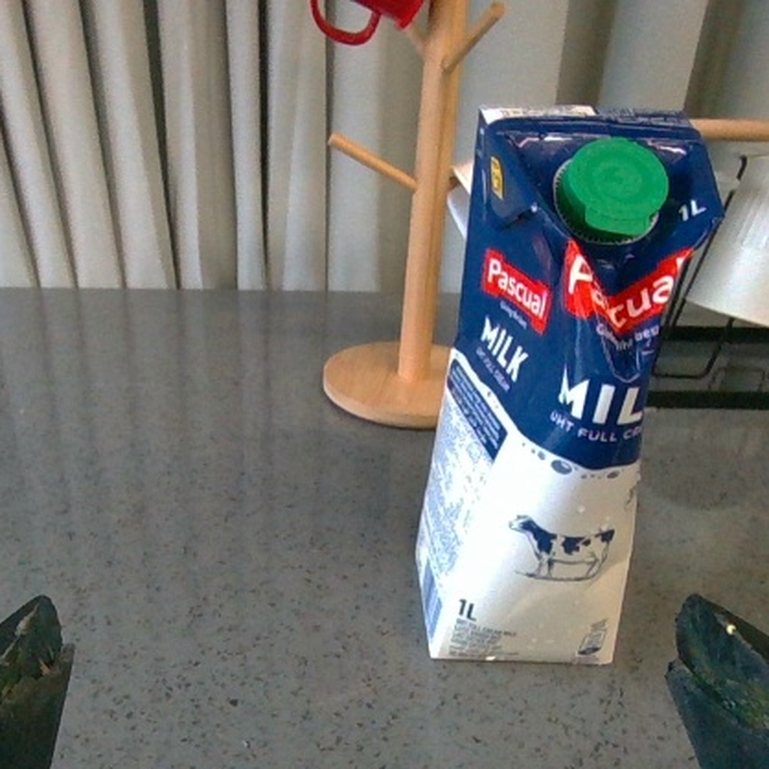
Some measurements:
Please estimate the fingertips' distance from the red mug. [centimetres] Answer: 41.8
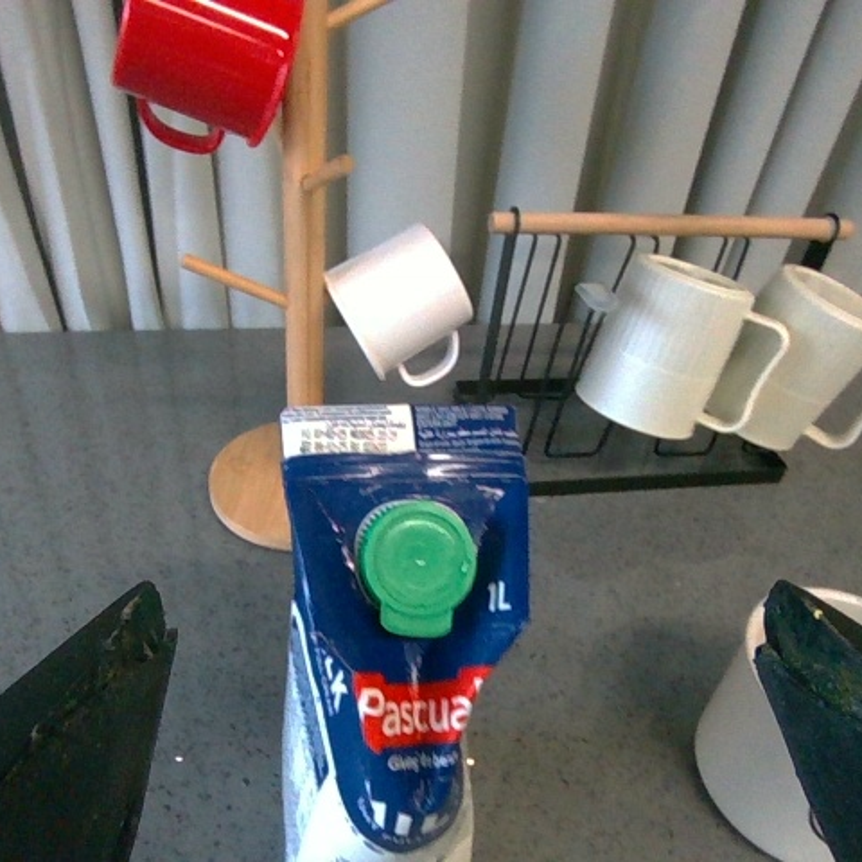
Please estimate the fingertips' distance from the wooden mug tree. [centimetres] Answer: 37.0
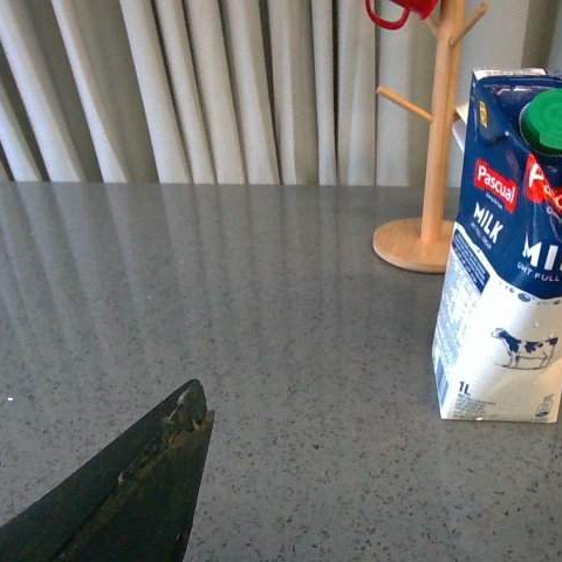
Please estimate the fingertips' distance from the red mug. [centimetres] Answer: 41.8
